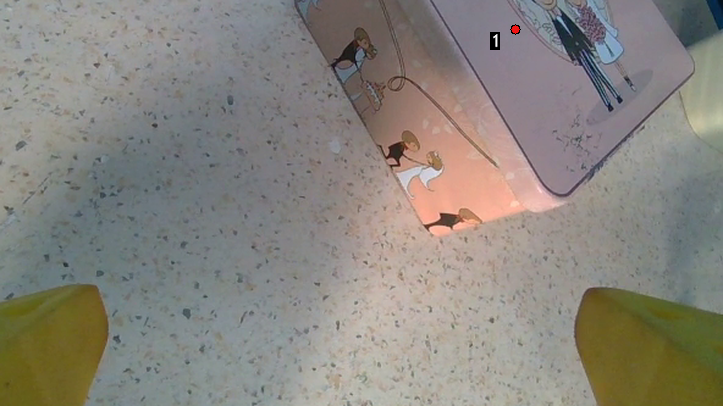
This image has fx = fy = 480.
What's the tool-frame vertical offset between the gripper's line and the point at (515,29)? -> 1.1 centimeters up
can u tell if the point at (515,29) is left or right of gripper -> Right
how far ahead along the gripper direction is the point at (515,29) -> 18.0 centimeters
